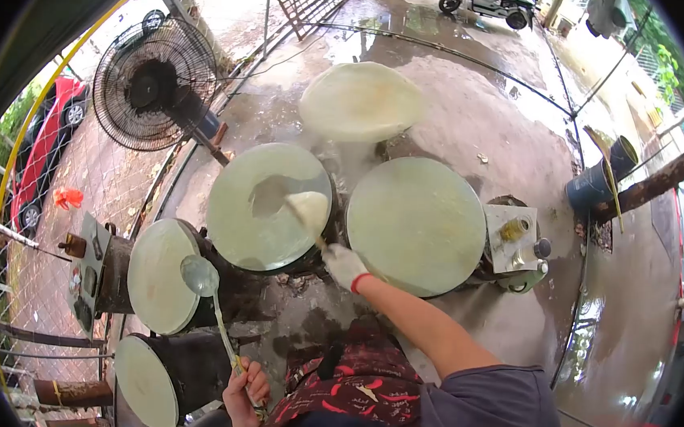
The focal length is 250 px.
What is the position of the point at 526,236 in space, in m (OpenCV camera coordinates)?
(0.845, 0.096, 0.901)

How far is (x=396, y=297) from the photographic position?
0.420 m

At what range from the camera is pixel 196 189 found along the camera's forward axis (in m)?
1.652

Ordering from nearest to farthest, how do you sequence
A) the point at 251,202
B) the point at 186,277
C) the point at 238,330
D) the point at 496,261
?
1. the point at 186,277
2. the point at 251,202
3. the point at 496,261
4. the point at 238,330

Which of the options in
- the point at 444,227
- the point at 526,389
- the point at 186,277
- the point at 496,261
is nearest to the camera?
the point at 526,389

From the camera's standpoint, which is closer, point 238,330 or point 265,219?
point 265,219

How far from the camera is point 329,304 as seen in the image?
1351mm

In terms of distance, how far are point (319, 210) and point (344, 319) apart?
0.883 metres

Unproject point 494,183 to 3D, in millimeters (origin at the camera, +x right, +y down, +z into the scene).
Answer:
(1125, -236, 1580)

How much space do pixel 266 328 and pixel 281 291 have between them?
9.94 inches

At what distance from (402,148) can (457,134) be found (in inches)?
19.65

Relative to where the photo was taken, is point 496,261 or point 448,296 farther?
point 448,296

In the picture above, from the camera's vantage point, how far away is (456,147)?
5.573 feet

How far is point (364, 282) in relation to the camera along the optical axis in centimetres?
47.7

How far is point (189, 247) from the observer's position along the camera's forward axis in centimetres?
66.1

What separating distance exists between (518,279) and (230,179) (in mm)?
1493

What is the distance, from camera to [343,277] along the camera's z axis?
0.511 meters

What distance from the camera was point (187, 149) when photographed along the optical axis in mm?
1862

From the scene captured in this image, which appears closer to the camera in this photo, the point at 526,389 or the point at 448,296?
the point at 526,389

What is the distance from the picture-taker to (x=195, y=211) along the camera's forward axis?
62.48 inches

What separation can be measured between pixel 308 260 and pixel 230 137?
1.633 meters

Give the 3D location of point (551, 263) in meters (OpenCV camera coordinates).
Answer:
(1.586, 0.352, 1.346)

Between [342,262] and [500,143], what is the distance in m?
1.908
